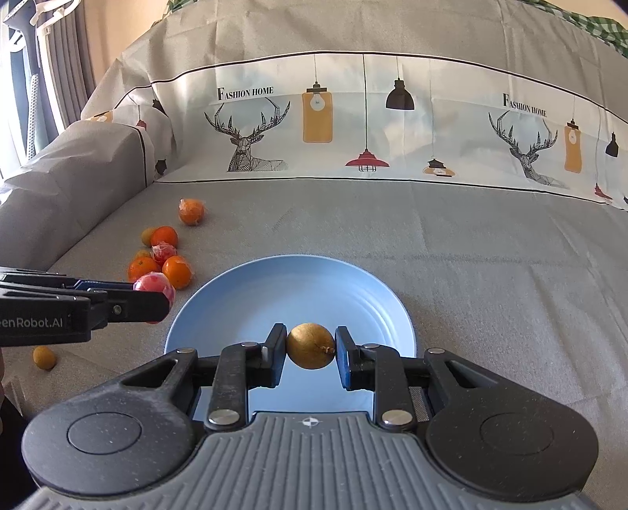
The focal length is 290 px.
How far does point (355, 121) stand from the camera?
0.527 metres

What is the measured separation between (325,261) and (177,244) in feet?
0.692

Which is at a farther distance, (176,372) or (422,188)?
(422,188)

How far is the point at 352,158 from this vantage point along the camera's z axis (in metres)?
0.531

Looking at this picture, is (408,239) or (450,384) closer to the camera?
(450,384)

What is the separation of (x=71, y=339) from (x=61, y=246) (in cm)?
35.4

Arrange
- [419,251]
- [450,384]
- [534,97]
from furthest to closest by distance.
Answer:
[534,97] → [419,251] → [450,384]

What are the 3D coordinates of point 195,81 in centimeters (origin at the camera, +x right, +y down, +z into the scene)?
(-25.3, -39.8, 51.9)

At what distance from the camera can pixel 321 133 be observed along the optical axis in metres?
0.547

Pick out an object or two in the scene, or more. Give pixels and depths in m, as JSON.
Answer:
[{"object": "grey armrest", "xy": [70, 172], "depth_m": 0.323}, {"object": "red fruit", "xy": [154, 284], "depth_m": 0.166}, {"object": "small round brown fruit", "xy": [310, 345], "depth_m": 0.126}, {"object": "blue plate", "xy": [243, 298], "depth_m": 0.274}]

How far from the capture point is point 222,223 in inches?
15.85

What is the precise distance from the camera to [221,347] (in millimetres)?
236

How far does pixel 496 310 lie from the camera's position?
0.246 meters

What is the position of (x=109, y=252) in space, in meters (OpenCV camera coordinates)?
(-0.296, -0.017, 0.358)

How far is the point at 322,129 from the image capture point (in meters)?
0.544

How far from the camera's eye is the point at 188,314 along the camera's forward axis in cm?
23.9

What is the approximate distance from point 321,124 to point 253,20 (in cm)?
28.8

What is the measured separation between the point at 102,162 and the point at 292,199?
32.9 centimetres
